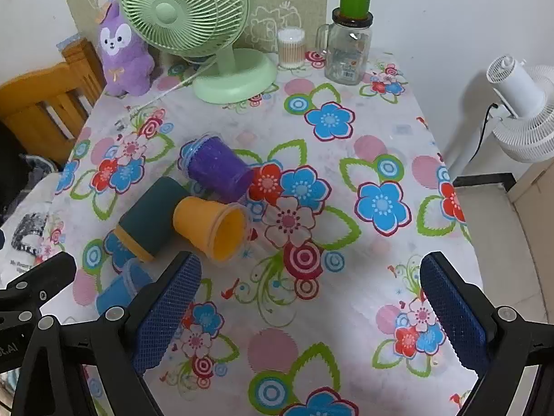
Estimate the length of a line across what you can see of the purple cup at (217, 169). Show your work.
Actual span ≈ 6.1 cm
Endpoints: (201, 185), (234, 153)
Apparent span = sqrt((234 - 201)^2 + (185 - 153)^2) = 46 px
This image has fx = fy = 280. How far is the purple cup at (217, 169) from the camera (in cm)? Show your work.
Depth = focal length * actual span / apparent span = 280 * 6.1 / 46 = 37.1 cm
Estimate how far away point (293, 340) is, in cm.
27.9
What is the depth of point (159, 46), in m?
0.363
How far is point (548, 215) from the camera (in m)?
0.947
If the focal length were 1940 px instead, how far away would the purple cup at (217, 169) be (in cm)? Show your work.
Depth = focal length * actual span / apparent span = 1940 * 6.1 / 46 = 257.3 cm
